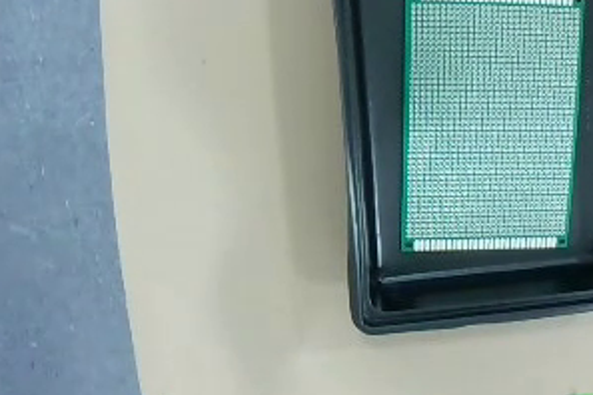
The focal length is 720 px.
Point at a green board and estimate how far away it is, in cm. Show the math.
Position in the image: (492, 54)
Opposite edges: (405, 119), (577, 122)
Size in the image = √((577 - 405)² + (122 - 119)²) = 172 px
Real size ≈ 7.9 cm
Depth = focal length × real size / size in the image = 720 × 7.9 / 172 = 33.1 cm
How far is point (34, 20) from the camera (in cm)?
110.6
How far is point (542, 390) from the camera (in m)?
0.361
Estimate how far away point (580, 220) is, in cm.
33.1
